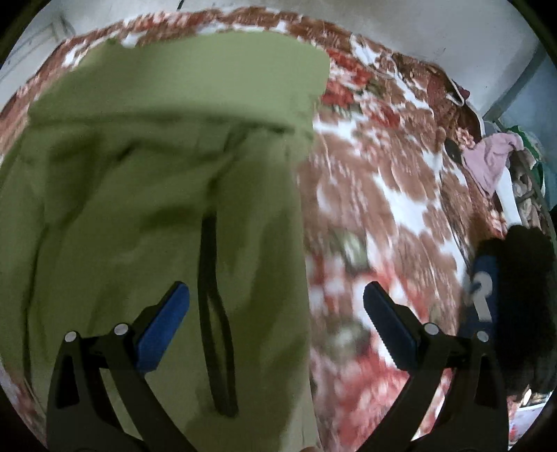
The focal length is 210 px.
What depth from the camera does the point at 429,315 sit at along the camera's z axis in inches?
8.86

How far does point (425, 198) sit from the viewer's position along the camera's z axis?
329 mm

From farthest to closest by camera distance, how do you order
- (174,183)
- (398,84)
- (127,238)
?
1. (398,84)
2. (174,183)
3. (127,238)

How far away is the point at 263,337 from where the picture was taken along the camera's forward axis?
0.15 meters

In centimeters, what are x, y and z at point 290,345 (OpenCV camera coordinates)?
(0.9, 9.2, 14.6)

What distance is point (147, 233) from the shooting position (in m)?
0.18

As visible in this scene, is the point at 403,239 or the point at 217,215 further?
the point at 403,239

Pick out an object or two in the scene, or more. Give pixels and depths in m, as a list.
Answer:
- dark zip pocket (212, 313): 0.168 m

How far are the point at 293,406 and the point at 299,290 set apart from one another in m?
0.10

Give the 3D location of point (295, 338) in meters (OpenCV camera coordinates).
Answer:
(0.013, 0.087, 0.149)

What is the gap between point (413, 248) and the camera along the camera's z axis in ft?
0.88

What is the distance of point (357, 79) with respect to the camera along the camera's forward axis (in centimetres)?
44.9

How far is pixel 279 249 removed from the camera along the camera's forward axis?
7.05 inches

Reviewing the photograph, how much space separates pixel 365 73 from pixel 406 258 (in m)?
0.53

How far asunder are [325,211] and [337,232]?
29 millimetres

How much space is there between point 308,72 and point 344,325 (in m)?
0.35

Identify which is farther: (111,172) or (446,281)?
(446,281)

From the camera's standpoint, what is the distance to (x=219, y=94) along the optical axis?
218mm
